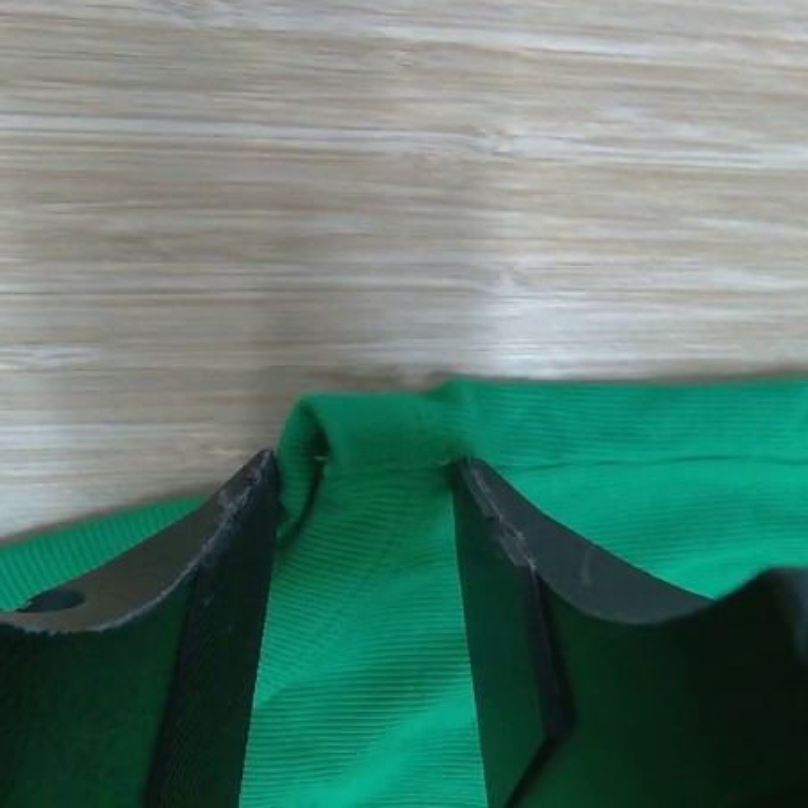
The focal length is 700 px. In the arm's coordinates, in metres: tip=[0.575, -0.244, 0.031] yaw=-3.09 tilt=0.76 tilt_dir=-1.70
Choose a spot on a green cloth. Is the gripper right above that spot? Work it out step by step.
Green cloth: at (719, 482)
Spot straight below the gripper: (369, 466)
Error right in the picture ~ 0.089 m
Error up in the picture ~ -0.010 m
Picture right, in the arm's axes = (cos(yaw), sin(yaw)) = (cos(-3.09), sin(-3.09)) = (-0.999, -0.052)
Picture up, in the arm's axes = (-sin(yaw), cos(yaw)) = (0.052, -0.999)
Move = error right * picture right + error up * picture up = 0.089 * (-0.999, -0.052) + (-0.010) * (0.052, -0.999) = (-0.089, 0.005) m
New position = tip + move = (0.575, -0.244) + (-0.089, 0.005) = (0.486, -0.239) m
Distance to move = sqrt((-0.089)**2 + 0.005**2) = 0.089 m
Lined up (within 0.02 m)? 0.089 >= 0.02, so no
